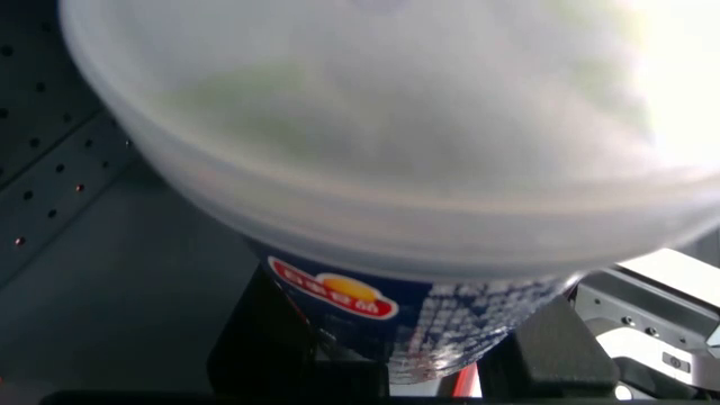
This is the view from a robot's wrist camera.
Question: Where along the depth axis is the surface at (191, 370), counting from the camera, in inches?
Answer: Approximately 8.9 in.

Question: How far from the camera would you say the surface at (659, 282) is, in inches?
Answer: Approximately 16.8 in.

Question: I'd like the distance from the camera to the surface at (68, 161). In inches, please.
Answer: Approximately 10.0 in.

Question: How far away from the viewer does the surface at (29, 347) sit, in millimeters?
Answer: Approximately 229 mm.

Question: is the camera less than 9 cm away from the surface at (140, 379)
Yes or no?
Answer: No.

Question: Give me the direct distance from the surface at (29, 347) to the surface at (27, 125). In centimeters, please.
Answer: Approximately 13.7 cm.

